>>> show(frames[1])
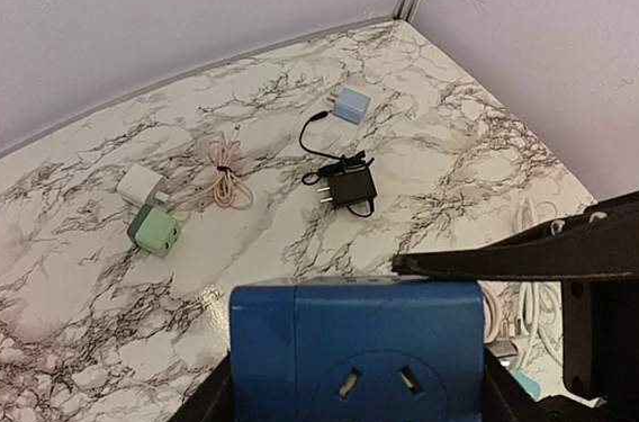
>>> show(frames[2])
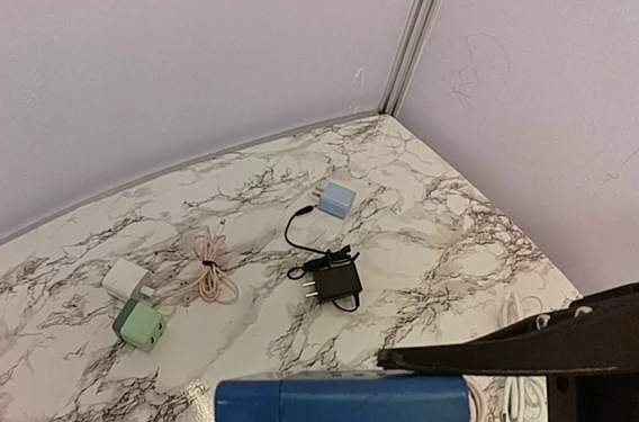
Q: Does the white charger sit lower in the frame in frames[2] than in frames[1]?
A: yes
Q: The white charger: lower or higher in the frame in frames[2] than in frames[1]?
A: lower
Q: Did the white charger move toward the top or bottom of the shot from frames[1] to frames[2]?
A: bottom
